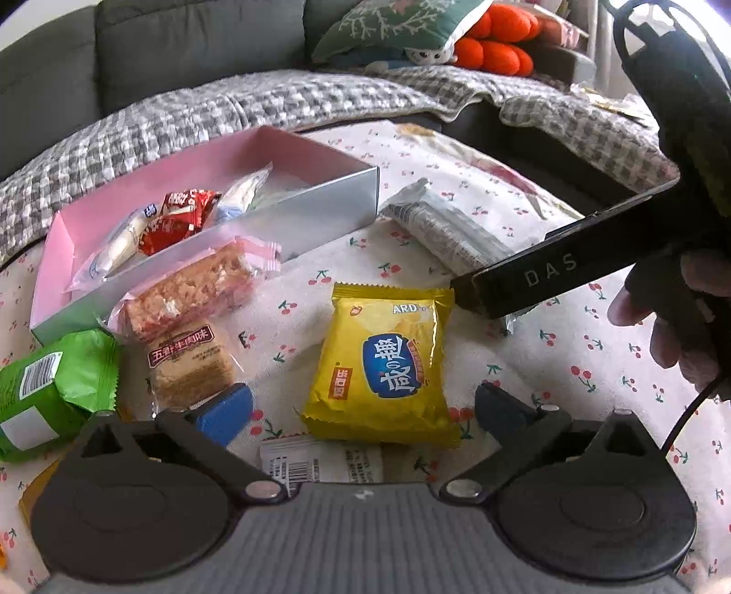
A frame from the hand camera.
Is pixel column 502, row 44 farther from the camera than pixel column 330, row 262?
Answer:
yes
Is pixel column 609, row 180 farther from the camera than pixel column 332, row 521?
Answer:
yes
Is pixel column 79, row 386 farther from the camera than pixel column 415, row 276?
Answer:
no
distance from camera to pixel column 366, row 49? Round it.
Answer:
63 cm
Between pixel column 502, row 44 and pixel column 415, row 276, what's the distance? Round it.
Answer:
89 cm
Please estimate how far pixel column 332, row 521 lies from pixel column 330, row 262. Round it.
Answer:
18 cm
